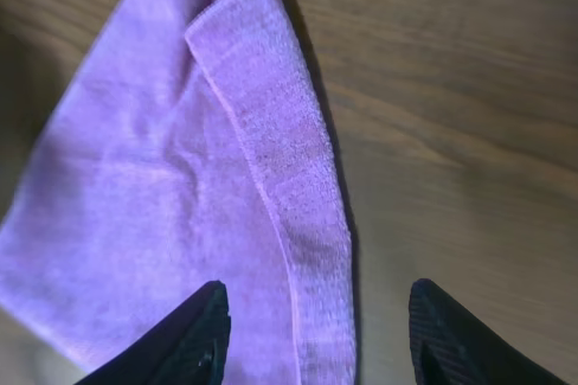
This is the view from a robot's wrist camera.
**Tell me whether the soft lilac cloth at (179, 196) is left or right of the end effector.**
Left.

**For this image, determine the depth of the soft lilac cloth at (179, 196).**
Roughly 0.280 m.

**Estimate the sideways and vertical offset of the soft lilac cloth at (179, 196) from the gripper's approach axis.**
0.099 m to the left / 0.062 m down.

